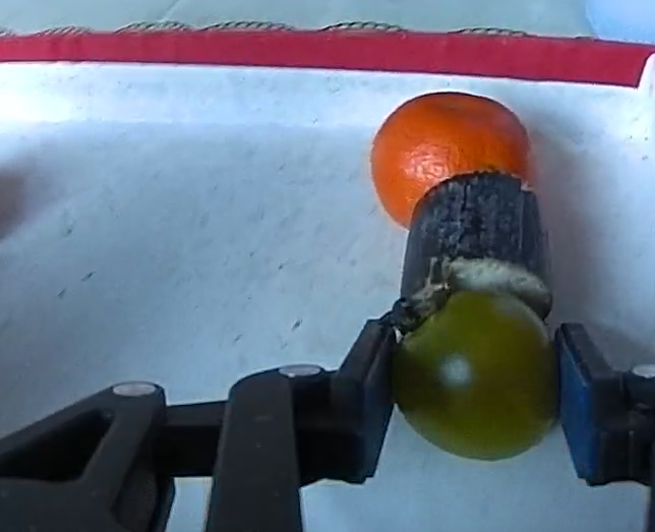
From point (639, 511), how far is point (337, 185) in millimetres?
128

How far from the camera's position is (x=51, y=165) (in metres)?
0.258

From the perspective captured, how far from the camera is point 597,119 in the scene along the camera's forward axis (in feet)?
0.720

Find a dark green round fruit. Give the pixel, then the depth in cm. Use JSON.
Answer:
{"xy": [477, 386], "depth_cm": 12.3}

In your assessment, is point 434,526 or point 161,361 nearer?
point 434,526

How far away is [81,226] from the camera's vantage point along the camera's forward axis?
0.231m

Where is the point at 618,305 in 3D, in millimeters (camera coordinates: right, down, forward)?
(71, 11, 178)

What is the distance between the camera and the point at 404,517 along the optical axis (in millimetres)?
149

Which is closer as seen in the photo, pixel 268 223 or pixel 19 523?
pixel 19 523

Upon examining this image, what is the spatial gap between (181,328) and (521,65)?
0.415 ft

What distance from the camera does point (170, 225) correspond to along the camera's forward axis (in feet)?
0.740

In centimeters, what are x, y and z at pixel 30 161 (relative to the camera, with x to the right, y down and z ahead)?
(-11.0, -3.4, 26.1)

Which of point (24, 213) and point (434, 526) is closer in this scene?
point (434, 526)

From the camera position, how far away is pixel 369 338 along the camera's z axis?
128mm

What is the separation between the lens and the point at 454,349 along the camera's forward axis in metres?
0.126

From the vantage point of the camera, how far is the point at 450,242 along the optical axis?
14.5cm

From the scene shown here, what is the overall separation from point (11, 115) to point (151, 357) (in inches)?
5.76

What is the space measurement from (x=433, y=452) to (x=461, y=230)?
4.9cm
